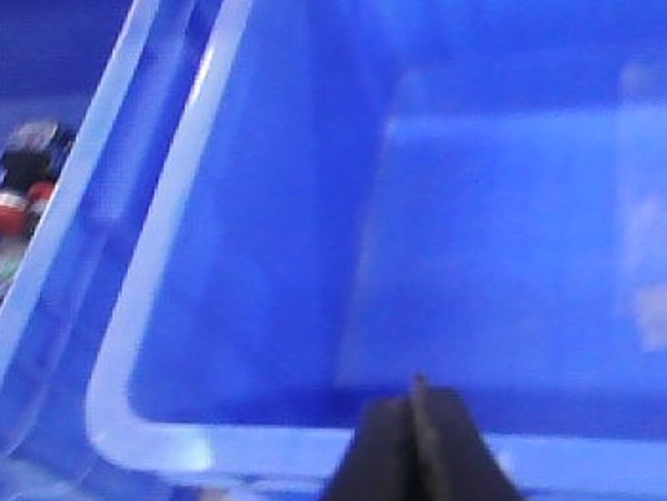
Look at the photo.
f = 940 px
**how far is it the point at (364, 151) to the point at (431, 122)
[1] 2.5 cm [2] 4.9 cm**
[2]

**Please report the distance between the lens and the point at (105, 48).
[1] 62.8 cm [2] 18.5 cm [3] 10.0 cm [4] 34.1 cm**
[1]

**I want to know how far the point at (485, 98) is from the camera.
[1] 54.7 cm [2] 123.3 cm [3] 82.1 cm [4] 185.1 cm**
[1]

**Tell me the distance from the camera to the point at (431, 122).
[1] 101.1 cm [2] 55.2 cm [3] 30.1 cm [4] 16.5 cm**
[2]

